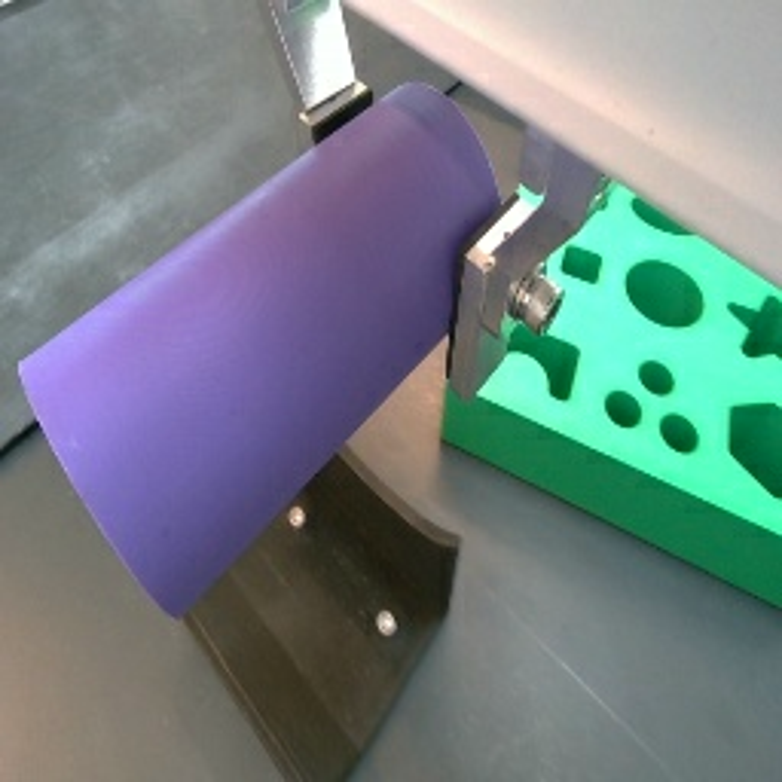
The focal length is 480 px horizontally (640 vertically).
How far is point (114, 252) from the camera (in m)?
0.379
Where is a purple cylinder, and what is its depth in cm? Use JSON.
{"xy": [184, 407], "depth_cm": 9.9}
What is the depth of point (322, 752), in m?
0.228
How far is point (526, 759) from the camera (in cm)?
24.4
